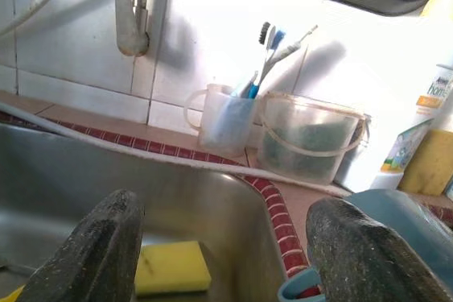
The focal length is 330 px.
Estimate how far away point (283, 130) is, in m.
0.367
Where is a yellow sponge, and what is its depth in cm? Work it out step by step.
Location: (173, 267)
Edges: (169, 243), (173, 292)
Size in pixels = √((173 - 169)² + (292 - 243)²) = 49 px
Physical size ≈ 6.5 cm
Depth = focal length × physical size / size in pixels = 330 × 6.5 / 49 = 43.8 cm
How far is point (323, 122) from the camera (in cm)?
35.8
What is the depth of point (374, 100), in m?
0.383
